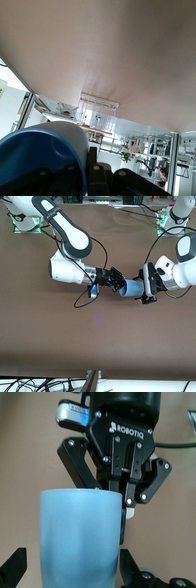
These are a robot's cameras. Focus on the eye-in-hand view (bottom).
(1) I need to point straight at the cup at <80, 537>. How much left/right, how much up/down?
Solution: Right by 0.8 cm, up by 3.5 cm
